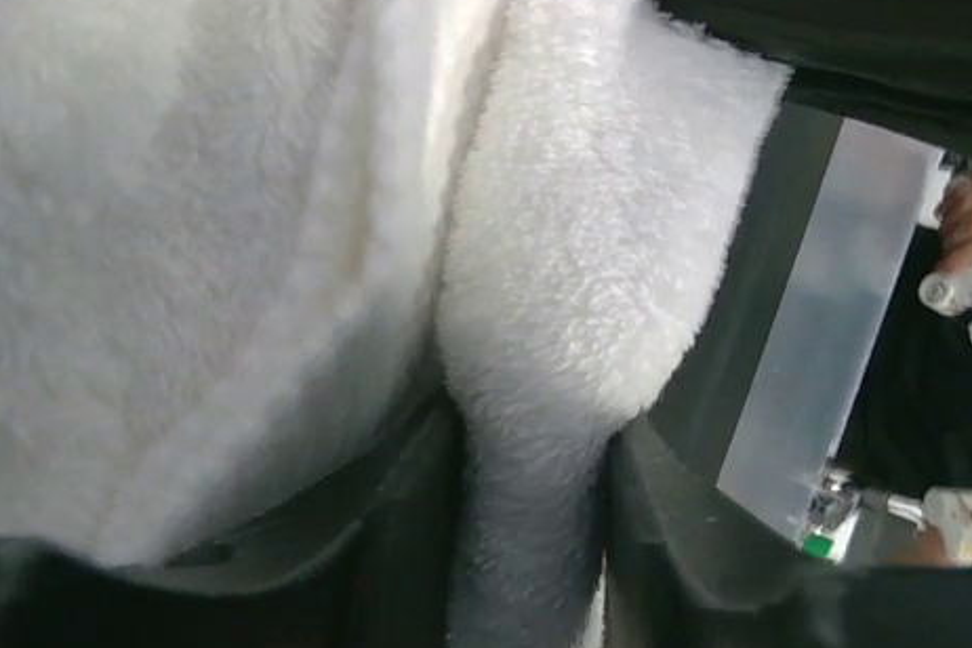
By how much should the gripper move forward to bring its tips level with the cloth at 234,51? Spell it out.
Fifteen millimetres.
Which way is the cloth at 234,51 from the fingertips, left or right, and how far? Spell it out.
Left by thirty-nine millimetres.
